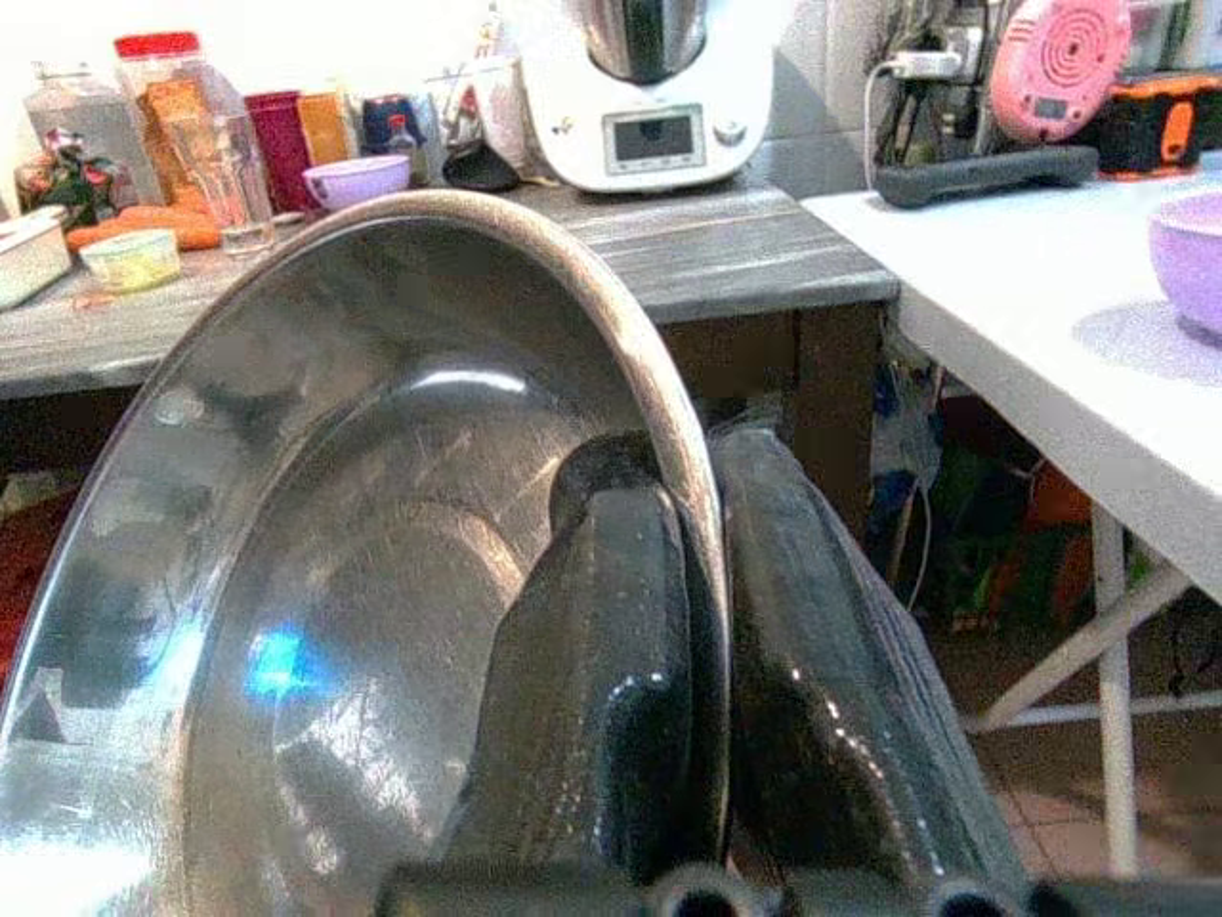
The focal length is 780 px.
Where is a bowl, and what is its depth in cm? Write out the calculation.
Position in the image: (346, 182)
Edges: (311, 191), (410, 169)
Apparent size = √((410 − 311)² + (191 − 169)²) = 101 px
True size ≈ 12.5 cm
Distance = focal length × true size / apparent size = 780 × 12.5 / 101 = 96.5 cm
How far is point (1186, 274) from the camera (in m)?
0.39
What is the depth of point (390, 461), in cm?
16.9
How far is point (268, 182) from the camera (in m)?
1.07
